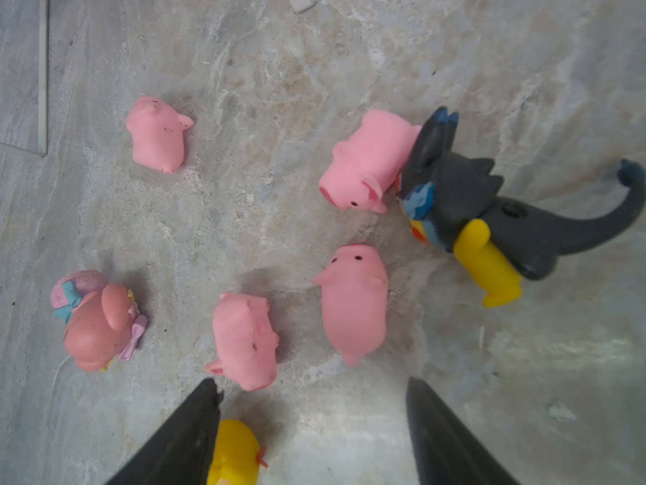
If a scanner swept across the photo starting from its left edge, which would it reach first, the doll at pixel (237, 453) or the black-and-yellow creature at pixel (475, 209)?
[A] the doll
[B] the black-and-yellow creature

[A]

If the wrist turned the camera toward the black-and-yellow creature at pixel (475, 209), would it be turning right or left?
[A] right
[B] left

[A]

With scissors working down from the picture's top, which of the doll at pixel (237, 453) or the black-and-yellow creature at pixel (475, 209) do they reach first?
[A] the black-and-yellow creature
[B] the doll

[A]

